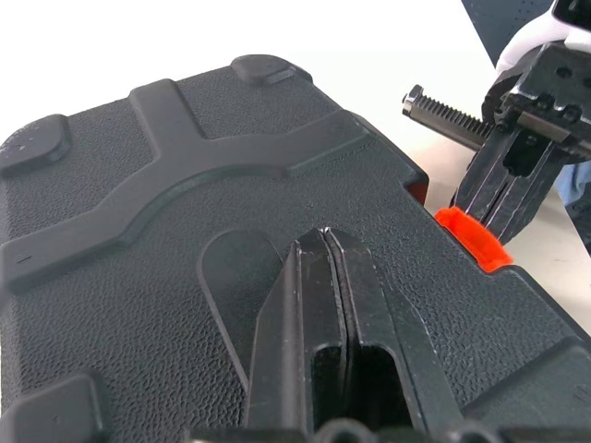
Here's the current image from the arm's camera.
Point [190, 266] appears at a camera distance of 10.2 centimetres.
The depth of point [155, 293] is 9.8 centimetres.
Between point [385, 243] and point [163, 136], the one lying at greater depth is point [163, 136].
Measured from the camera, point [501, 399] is 8.3 centimetres away.
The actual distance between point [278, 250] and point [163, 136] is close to 6.8 centimetres.
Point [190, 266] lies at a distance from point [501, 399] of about 8.4 centimetres.
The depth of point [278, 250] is 10.6 centimetres.
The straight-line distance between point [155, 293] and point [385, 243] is 6.7 centimetres.
